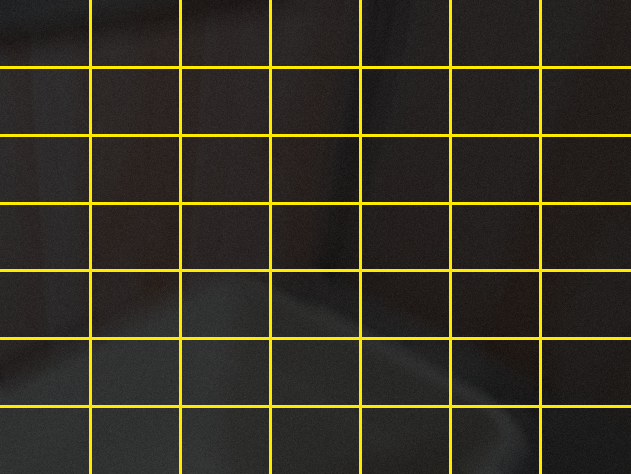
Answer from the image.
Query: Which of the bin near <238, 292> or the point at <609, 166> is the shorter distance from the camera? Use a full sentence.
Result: From the camera's viewpoint, the closer of the bin near <238, 292> and the point at <609, 166> is the bin near <238, 292>.
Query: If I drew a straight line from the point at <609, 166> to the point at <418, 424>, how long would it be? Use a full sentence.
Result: The distance from the point at <609, 166> to the point at <418, 424> is 44 cm.
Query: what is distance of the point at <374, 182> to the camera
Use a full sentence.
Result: The point at <374, 182> has a depth from the camera of 96 cm.
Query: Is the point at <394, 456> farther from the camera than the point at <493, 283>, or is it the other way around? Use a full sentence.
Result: Of the point at <394, 456> and the point at <493, 283>, the camera is farther from the point at <493, 283>.
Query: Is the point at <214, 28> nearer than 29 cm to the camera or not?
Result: No
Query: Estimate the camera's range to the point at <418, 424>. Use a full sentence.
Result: In this image, the depth of the point at <418, 424> is roughly 49 cm.
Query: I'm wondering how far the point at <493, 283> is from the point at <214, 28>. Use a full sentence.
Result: The point at <493, 283> lies at a distance from the point at <214, 28> of about 45 cm.
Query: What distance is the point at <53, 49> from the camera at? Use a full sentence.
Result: From the look of it, the point at <53, 49> is 53 cm from the camera.
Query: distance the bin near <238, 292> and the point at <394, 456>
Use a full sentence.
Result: The distance of the bin near <238, 292> from the point at <394, 456> is about 16 cm.
